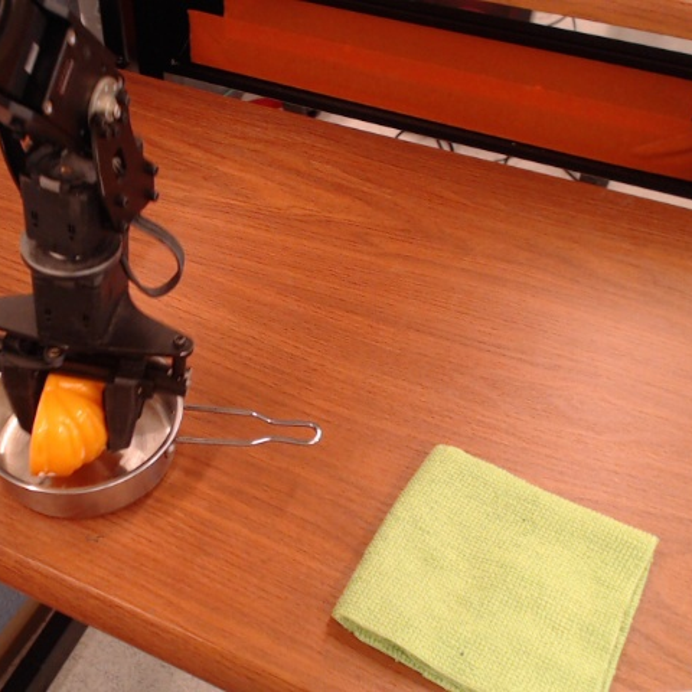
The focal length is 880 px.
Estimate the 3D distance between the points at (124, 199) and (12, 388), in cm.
11.3
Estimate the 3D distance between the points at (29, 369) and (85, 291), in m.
0.056
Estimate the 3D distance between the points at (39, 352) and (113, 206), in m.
0.097
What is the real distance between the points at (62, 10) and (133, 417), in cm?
18.7
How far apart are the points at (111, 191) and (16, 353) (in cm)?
10.3
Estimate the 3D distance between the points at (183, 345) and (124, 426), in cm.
5.2
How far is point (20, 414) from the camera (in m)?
0.405
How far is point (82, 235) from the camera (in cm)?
33.0
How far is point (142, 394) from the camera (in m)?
0.385
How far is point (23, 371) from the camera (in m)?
0.384
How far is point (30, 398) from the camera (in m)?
0.396
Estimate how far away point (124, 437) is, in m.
0.405
